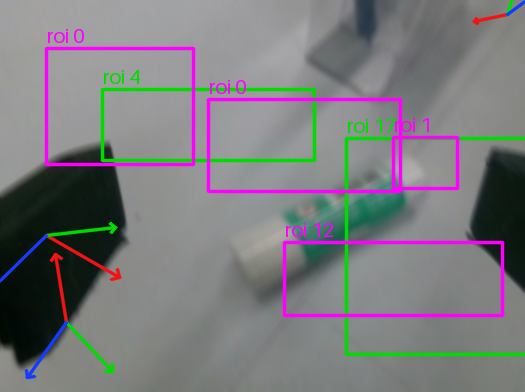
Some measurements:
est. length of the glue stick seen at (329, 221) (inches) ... 4
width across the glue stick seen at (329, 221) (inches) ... 1
